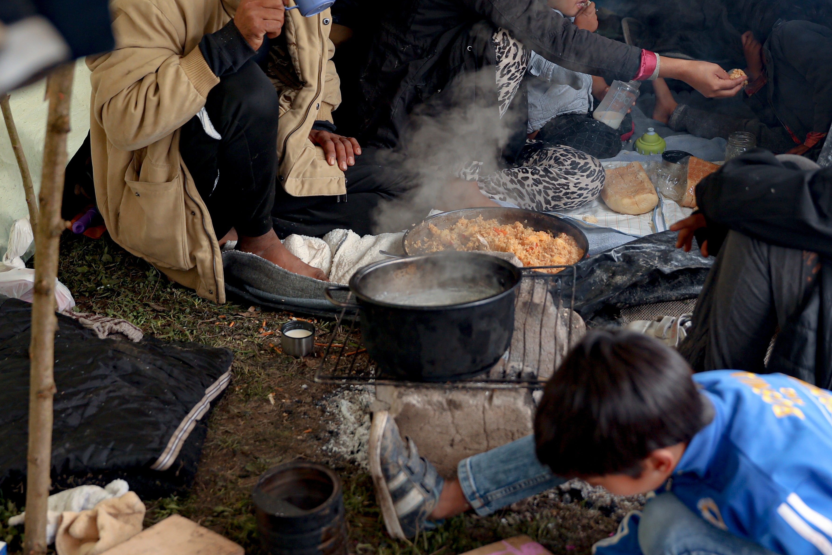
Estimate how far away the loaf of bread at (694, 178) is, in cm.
428.9
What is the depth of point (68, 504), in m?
2.322
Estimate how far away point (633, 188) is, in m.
4.188
